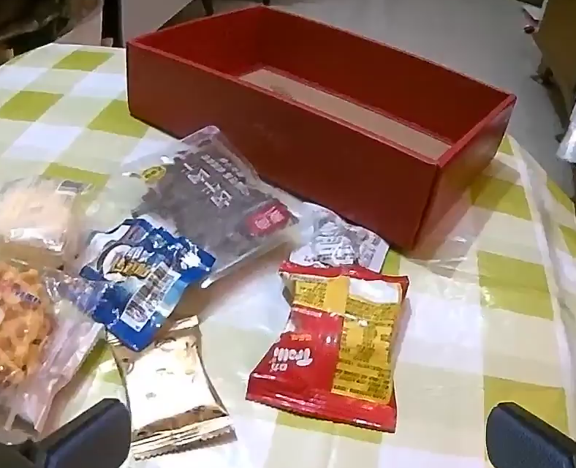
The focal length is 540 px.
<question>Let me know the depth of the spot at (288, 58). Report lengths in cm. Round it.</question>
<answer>56cm</answer>
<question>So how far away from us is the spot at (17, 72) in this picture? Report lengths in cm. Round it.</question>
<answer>54cm</answer>
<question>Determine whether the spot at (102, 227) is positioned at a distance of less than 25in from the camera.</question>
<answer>yep</answer>
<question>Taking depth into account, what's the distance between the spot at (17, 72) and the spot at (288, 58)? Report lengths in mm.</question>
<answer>301mm</answer>
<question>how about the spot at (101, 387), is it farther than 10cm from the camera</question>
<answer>yep</answer>
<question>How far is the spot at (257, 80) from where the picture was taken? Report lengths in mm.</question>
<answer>558mm</answer>
